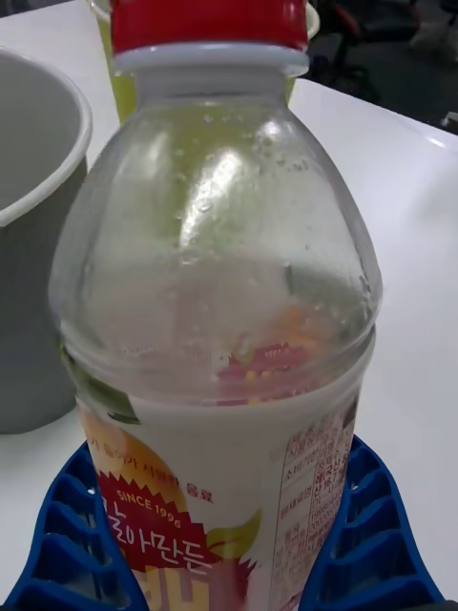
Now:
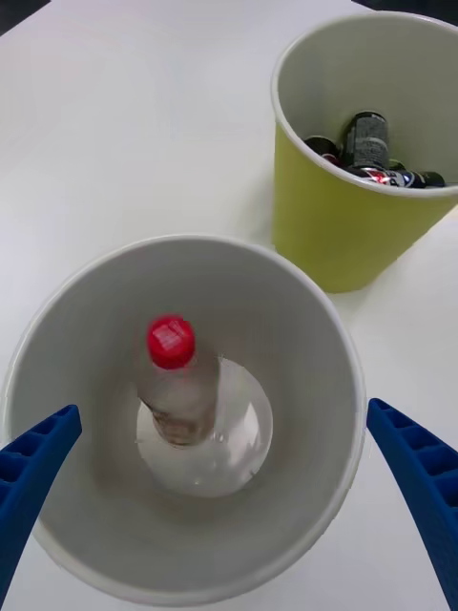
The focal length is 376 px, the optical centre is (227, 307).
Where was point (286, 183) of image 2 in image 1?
[113, 88]
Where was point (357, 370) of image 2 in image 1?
[83, 127]
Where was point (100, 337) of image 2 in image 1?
out of view
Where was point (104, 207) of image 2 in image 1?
out of view
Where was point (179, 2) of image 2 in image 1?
[95, 44]
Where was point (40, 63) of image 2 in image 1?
out of view
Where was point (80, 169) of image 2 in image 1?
out of view
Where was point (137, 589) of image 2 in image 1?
out of view
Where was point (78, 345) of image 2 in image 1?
out of view
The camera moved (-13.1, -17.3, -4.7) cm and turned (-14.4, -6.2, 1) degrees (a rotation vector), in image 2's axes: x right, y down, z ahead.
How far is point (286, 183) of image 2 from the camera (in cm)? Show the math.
In image 1: (113, 88)
Lens distortion: small
Corrected for the turn = (113, 88) rotated by (14.4, 6.2, -1) degrees = (132, -51)
Disparity in y = -51 - 183 = -234 px
Pixels from centre = -51 - 307 = -358 px
Depth = (focal length · move down - pixels from centre · move ahead) / disparity = (376 · (-17.3) - (-358) · (-4.7)) / (-234) = (-6504.8 - 1682.6) / (-234) = -8187.4 / (-234) = 35.0 cm
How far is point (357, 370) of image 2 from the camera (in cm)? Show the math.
In image 1: (83, 127)
Lens distortion: small
Corrected for the turn = (83, 127) rotated by (14.4, 6.2, -1) degrees = (104, 5)
Disparity in y = 5 - 370 = -365 px
Pixels from centre = 5 - 307 = -302 px
Depth = (focal length · move down - pixels from centre · move ahead) / disparity = (376 · (-17.3) - (-302) · (-4.7)) / (-365) = (-6504.8 - 1419.4) / (-365) = -7924.2 / (-365) = 21.7 cm
